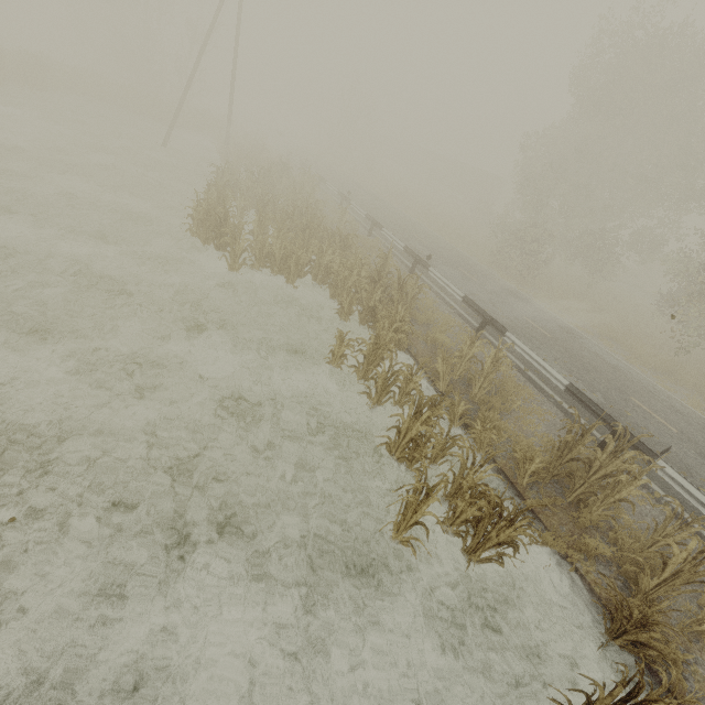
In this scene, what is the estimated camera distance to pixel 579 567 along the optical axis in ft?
19.7

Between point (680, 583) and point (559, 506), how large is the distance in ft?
6.25

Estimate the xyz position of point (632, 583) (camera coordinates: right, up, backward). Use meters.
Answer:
(4.60, -3.78, -5.78)

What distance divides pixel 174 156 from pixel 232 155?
11.7 ft

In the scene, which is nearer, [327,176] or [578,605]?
[578,605]

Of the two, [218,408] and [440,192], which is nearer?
[218,408]

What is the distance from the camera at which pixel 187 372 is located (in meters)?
7.44

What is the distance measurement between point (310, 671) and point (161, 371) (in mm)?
5700

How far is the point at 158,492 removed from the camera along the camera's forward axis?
5.23 metres

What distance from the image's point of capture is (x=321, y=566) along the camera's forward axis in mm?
5098

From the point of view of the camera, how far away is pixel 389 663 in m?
4.40

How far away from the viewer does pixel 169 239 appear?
40.6 ft

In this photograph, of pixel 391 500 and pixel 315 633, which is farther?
pixel 391 500

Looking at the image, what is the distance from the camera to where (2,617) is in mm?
3678

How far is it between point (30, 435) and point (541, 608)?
329 inches

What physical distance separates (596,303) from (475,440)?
2135cm

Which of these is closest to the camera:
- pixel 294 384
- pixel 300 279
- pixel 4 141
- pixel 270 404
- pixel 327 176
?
pixel 270 404

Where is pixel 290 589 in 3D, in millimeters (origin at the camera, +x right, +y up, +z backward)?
(-835, -3186, -4730)

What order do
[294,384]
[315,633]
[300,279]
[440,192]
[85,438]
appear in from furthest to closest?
[440,192] → [300,279] → [294,384] → [85,438] → [315,633]

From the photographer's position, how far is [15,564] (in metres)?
4.05

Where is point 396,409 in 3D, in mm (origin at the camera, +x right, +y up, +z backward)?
(1024, -1335, -8297)

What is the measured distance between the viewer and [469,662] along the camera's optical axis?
4.68m
